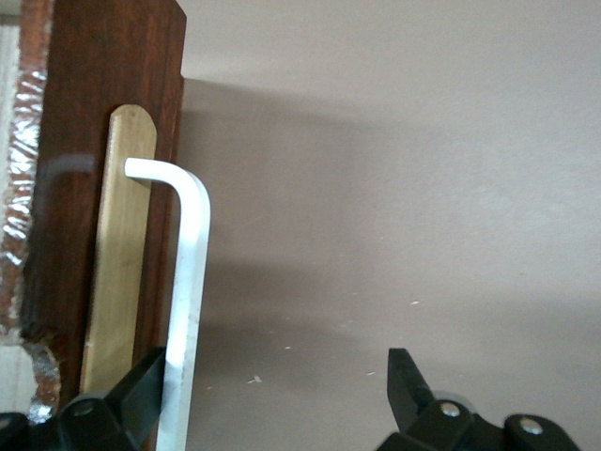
Which side of the fingers is the white U-shaped handle on, and how far over? Reply in plain English.
Answer: Measured sideways from the fingers, the position of the white U-shaped handle is 3.0 cm left.
For the hand to aim right at the white U-shaped handle, up or down according to its camera? Reply in plain English.
Answer: In the camera picture, the vertical way to aim at the white U-shaped handle is up.
